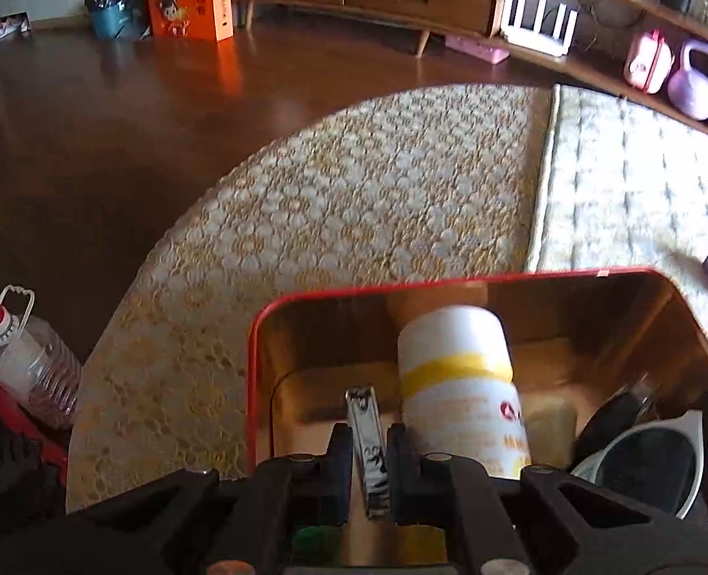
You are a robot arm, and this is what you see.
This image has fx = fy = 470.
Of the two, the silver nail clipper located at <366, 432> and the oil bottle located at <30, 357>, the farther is the oil bottle.
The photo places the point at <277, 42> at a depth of 1788 mm.
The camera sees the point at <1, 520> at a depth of 451 mm.
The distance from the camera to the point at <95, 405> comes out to 209 mm.
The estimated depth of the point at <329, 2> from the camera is 1613 mm.
